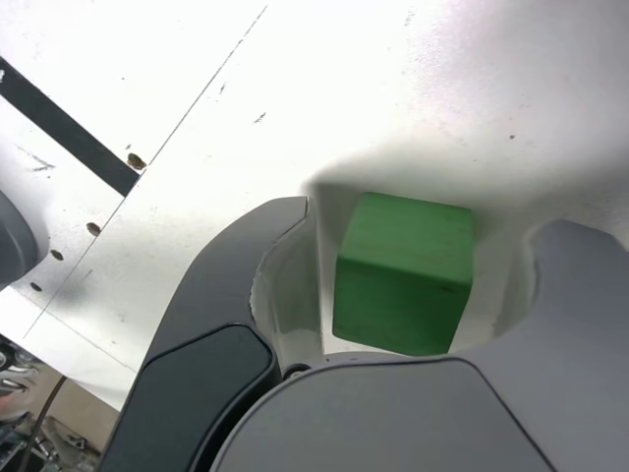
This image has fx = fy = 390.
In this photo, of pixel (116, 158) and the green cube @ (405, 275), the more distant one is pixel (116, 158).
